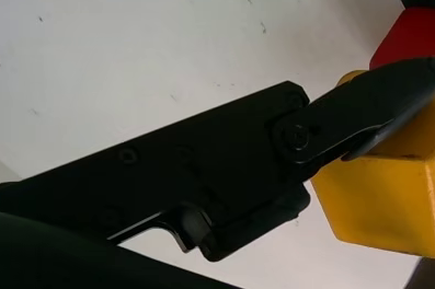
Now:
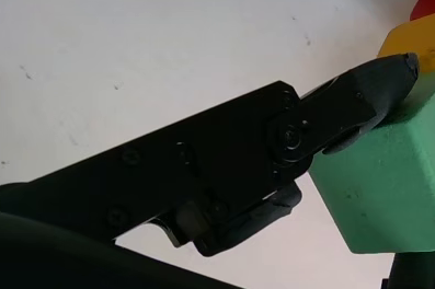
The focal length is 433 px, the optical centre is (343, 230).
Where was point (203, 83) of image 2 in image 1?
[143, 43]
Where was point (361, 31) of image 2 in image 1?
[326, 34]
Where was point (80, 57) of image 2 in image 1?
out of view
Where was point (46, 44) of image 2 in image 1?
out of view
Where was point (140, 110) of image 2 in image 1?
[72, 52]
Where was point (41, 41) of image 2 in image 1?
out of view
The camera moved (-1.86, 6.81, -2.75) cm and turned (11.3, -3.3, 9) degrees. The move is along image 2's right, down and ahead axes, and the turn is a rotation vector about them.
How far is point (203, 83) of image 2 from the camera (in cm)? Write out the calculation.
Match in image 1: (143, 43)
Lens distortion: small
With the camera's turn undone = (143, 43) rotated by (-11.3, 3.3, -9) degrees = (164, 169)
Shift in y = 169 − 83 = 86 px
Pixels from centre = 169 − 230 = -61 px
Depth = (focal length × move down − pixels from centre × move ahead) ÷ shift = (433 × 6.81 − (-61) × (-2.75)) ÷ 86 = (2948.73 − 167.75) ÷ 86 = 2780.98 ÷ 86 = 32.3 cm
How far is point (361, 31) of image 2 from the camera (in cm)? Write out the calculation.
Match in image 1: (326, 34)
Lens distortion: small
With the camera's turn undone = (326, 34) rotated by (-11.3, 3.3, -9) degrees = (329, 132)
Shift in y = 132 − 31 = 101 px
Pixels from centre = 132 − 230 = -98 px
Depth = (focal length × move down − pixels from centre × move ahead) ÷ shift = (433 × 6.81 − (-98) × (-2.75)) ÷ 101 = (2948.73 − 269.5) ÷ 101 = 2679.23 ÷ 101 = 26.5 cm
